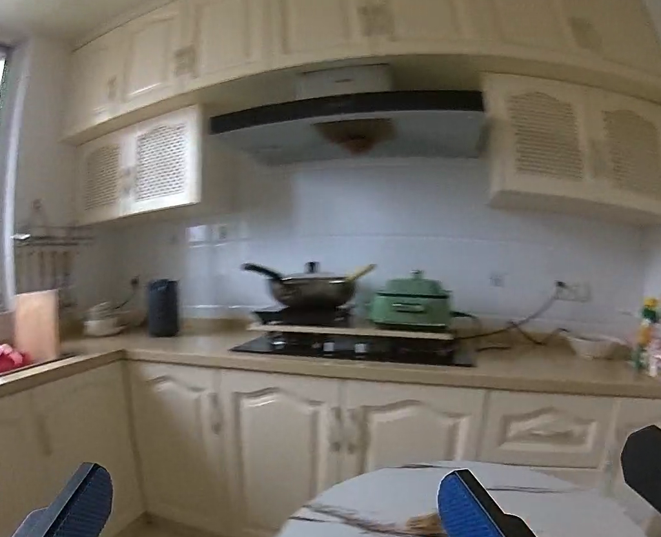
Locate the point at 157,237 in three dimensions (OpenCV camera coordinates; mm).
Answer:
(-936, -201, 2170)

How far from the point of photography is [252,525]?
1.386m

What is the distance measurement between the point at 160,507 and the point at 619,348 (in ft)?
6.459

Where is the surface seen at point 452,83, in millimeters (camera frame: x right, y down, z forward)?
(530, -807, 1609)

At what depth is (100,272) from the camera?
2.082 m

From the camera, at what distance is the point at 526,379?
1.146 m

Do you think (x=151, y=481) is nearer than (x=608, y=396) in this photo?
No

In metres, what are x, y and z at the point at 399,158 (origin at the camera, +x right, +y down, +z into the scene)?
(0.324, -0.517, 1.881)

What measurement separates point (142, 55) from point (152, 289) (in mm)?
1205

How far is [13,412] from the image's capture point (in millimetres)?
931

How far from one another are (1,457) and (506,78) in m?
2.196

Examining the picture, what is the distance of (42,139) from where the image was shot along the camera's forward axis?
1.741 meters

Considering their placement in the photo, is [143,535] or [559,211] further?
[559,211]

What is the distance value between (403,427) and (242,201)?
134.3cm

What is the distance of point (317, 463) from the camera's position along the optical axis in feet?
4.331

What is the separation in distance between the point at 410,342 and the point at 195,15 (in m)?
1.754

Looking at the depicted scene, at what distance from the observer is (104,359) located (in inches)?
53.83

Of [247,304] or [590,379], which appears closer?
[590,379]

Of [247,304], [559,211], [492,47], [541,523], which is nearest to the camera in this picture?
[541,523]

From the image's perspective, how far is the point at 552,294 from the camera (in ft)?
5.568

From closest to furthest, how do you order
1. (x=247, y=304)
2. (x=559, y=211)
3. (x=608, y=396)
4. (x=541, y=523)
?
(x=541, y=523)
(x=608, y=396)
(x=559, y=211)
(x=247, y=304)

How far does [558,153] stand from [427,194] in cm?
64.7

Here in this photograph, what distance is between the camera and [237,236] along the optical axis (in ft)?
6.754
